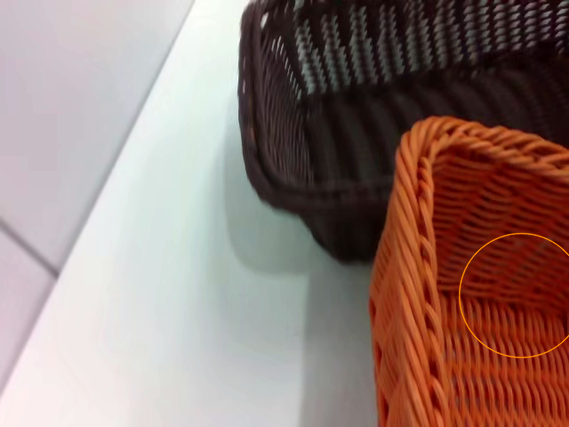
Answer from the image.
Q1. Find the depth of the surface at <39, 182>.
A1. about 39.0 cm

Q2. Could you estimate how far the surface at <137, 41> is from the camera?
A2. about 49.9 cm

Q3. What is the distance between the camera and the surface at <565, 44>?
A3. about 46.4 cm

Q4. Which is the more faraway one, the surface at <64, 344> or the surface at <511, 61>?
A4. the surface at <511, 61>

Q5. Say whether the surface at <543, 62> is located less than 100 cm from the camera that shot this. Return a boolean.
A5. true

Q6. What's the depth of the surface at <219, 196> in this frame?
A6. about 43.4 cm

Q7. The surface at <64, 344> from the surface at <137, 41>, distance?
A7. about 27.6 cm

